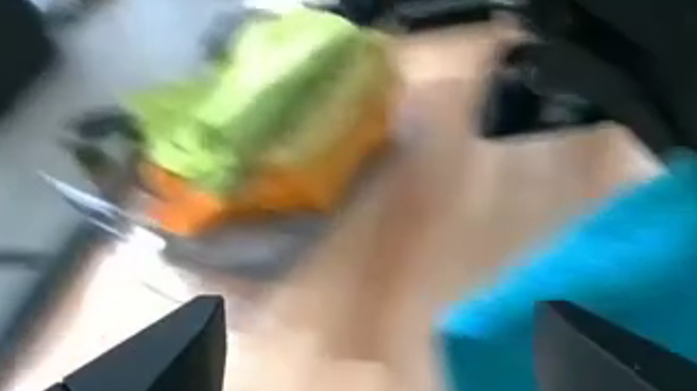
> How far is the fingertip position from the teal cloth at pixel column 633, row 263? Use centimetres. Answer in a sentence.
The gap between the jaw tips and the teal cloth at pixel column 633, row 263 is about 6.1 centimetres.
